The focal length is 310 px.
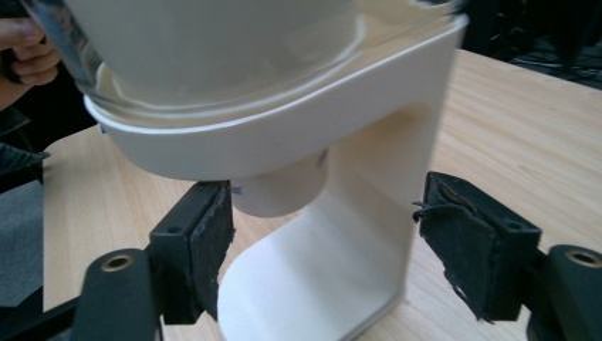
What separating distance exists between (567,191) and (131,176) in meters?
0.439

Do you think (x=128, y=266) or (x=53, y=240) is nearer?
(x=128, y=266)

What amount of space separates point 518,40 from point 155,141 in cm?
213.0

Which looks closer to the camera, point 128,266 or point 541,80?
point 128,266

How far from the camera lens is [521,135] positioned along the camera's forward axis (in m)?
0.326

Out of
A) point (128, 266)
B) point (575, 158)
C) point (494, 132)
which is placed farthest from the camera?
point (494, 132)

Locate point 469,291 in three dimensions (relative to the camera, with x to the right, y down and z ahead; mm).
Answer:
(42, 30, 77)

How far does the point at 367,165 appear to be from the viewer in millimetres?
161

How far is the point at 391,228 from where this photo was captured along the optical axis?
17.2 centimetres

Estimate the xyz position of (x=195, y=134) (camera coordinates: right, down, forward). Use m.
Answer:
(-0.026, -0.009, 0.077)

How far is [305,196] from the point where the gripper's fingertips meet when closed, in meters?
0.025

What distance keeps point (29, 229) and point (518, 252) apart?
1.666 meters

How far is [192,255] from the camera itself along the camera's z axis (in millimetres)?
68

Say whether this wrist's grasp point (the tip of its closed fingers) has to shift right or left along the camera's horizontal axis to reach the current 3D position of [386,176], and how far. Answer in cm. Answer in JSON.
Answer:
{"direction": "right", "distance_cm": 3.4}

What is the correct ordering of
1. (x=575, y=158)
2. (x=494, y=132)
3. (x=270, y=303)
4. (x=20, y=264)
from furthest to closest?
(x=20, y=264) > (x=494, y=132) > (x=575, y=158) > (x=270, y=303)

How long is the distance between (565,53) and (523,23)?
30.8cm

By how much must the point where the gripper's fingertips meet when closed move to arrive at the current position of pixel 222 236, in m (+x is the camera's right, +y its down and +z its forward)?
(-0.030, 0.012, -0.027)

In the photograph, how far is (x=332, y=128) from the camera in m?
0.086

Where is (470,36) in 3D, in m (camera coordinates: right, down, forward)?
(0.833, -0.655, 1.499)

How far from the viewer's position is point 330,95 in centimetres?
8.0

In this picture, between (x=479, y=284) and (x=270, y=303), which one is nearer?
(x=479, y=284)

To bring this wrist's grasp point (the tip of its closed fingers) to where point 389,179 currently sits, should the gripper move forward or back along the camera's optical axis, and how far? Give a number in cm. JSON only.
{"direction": "forward", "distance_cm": 3.8}

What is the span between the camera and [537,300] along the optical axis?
0.204 feet

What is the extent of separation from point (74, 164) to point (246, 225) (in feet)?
0.869

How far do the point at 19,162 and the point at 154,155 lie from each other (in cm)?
38.3

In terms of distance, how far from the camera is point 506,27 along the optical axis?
62.30 inches

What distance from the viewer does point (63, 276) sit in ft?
0.886
